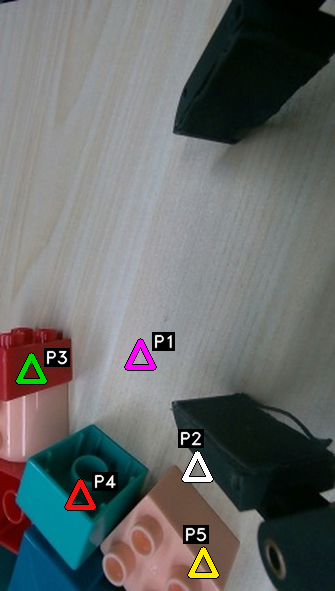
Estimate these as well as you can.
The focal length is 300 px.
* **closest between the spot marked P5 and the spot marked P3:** the spot marked P5
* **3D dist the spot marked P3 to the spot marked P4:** 4.8 centimetres
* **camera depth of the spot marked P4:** 10.1 centimetres
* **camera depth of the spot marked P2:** 10.8 centimetres
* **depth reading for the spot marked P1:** 12.0 centimetres
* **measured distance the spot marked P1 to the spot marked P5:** 6.7 centimetres
